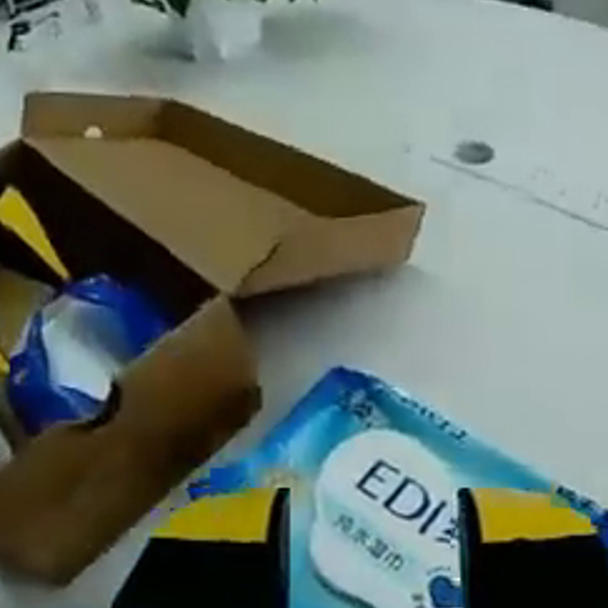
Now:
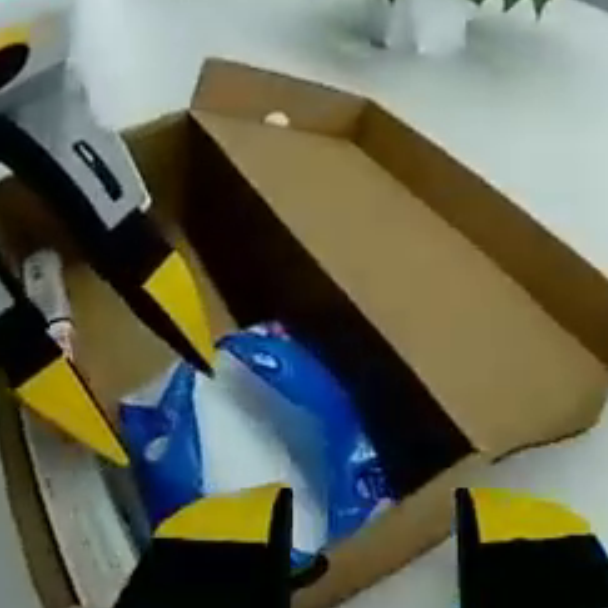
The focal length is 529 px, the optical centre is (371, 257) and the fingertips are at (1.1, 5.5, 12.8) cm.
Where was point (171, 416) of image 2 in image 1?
[31, 354]
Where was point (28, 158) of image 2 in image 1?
out of view
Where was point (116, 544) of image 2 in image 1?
out of view
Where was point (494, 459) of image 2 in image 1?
[238, 299]
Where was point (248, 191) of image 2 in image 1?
[67, 180]
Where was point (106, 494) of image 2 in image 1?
out of view
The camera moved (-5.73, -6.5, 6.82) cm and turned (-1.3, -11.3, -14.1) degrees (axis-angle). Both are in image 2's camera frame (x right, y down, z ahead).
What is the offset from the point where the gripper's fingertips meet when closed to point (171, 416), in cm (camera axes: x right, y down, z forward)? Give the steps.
Same point in image 1: (31, 354)
Lens distortion: too large to triangulate
Depth ≈ 21.2 cm
Right of the camera ≈ -8.8 cm
Down from the camera ≈ 7.0 cm
From the fingertips = (right, down, depth) - fingertips = (-8.8, 7.0, 21.2) - (1.1, 5.5, 12.8) = (-9.9, 1.5, 8.4) cm
If I closed now, would that point be between the fingertips? no
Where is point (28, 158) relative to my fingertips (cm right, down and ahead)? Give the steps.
Same point in image 1: out of view, so can't triangulate
Depth ≈ 16.0 cm
Right of the camera ≈ -12.4 cm
Down from the camera ≈ -3.6 cm
From the fingertips = (right, down, depth) - fingertips = (-12.4, -3.6, 16.0) - (1.1, 5.5, 12.8) = (-13.5, -9.1, 3.2) cm
If I closed now, would that point be between the fingertips? no
